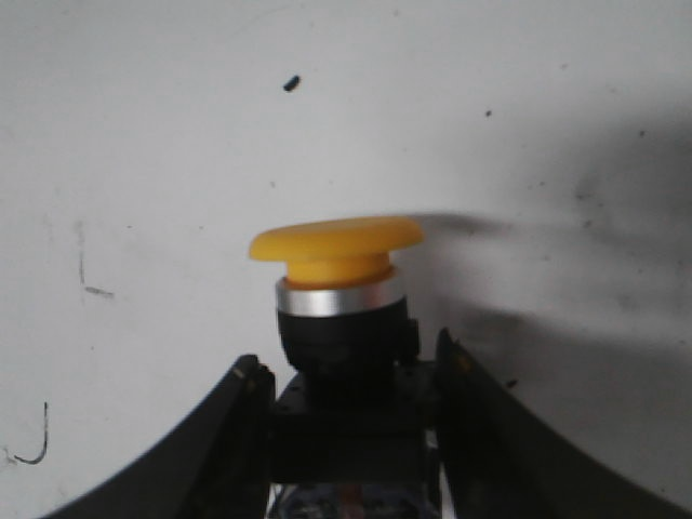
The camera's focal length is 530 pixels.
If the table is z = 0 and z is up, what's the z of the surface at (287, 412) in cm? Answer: roughly 5.0 centimetres
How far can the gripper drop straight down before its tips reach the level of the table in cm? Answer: roughly 3.8 centimetres
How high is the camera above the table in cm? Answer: roughly 13.9 centimetres
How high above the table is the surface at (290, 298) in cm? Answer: roughly 4.4 centimetres
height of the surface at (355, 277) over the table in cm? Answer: roughly 3.9 centimetres
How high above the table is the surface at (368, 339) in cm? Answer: roughly 4.0 centimetres
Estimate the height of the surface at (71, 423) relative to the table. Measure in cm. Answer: roughly 0.0 centimetres
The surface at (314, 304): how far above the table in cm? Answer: roughly 4.5 centimetres
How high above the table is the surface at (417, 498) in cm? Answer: roughly 4.0 centimetres
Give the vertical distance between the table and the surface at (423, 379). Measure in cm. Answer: roughly 2.9 centimetres
